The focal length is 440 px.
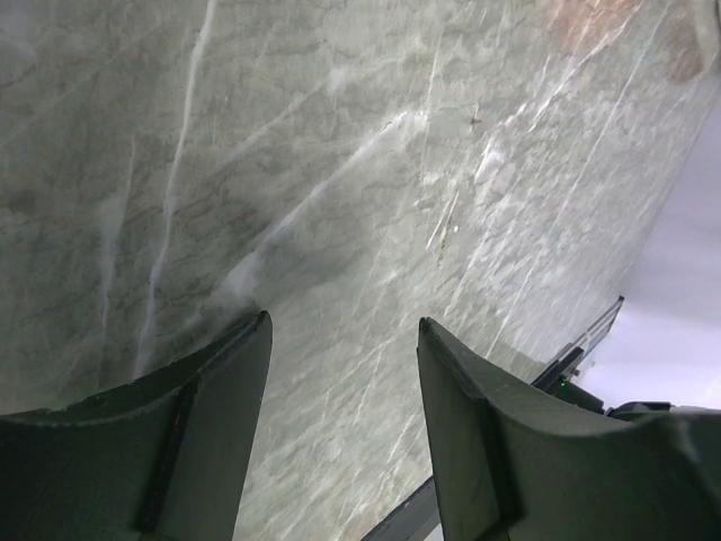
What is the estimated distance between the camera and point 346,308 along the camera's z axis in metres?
0.184

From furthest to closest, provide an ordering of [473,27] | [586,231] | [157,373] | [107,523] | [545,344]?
[545,344] > [586,231] > [473,27] > [157,373] > [107,523]

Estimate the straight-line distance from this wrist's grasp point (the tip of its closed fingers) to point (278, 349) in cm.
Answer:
3.0

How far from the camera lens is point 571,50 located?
0.224 meters

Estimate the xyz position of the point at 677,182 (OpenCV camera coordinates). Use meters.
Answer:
(0.469, -0.134, 0.641)

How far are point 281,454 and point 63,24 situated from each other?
0.575 feet

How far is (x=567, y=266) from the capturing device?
0.403 m

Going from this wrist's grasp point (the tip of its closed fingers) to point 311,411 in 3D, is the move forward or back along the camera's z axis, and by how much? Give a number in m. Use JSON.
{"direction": "forward", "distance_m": 0.051}

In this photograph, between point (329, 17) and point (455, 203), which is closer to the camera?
point (329, 17)

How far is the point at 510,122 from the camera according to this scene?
212mm

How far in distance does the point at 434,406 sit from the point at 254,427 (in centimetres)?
5.5

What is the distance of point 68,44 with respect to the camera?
0.082 meters

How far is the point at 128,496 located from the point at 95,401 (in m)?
0.021

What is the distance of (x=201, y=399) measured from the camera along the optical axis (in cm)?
8.8

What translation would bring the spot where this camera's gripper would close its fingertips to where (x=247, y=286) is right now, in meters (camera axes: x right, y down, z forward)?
(-0.029, -0.013, -0.009)

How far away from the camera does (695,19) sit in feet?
1.144

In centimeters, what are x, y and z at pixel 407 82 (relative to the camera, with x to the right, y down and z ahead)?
(1.7, -6.5, 15.0)

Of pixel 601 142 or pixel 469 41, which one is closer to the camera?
pixel 469 41

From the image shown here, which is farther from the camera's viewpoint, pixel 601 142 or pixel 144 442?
pixel 601 142

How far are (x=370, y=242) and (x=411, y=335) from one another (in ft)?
0.267

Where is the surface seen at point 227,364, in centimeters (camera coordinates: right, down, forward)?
(-3.1, 2.2, 10.4)

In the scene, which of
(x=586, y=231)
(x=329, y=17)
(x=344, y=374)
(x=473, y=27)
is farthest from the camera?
(x=586, y=231)

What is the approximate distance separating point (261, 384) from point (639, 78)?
343mm

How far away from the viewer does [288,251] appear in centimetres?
14.6

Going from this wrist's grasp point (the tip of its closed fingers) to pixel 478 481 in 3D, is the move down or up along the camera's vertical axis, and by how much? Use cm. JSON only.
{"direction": "down", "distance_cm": 1.7}

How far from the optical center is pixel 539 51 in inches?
7.95

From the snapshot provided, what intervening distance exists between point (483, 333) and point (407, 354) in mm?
97
